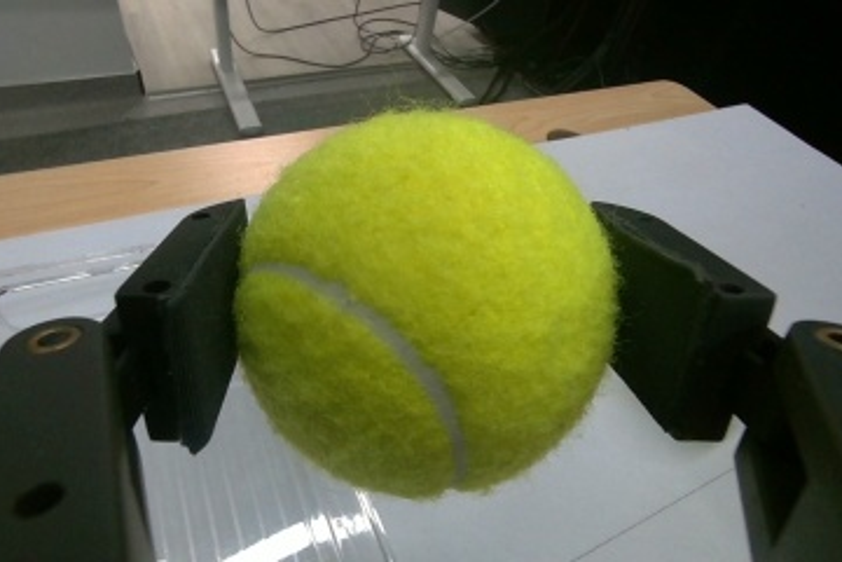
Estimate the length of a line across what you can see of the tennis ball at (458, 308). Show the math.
Actual size ≈ 6.7 cm
Edges: (240, 280), (614, 329)
Size in pixels = √((614 - 240)² + (329 - 280)²) = 377 px
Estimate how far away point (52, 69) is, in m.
1.528
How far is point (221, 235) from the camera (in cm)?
9.3
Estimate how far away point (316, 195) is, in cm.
8.3
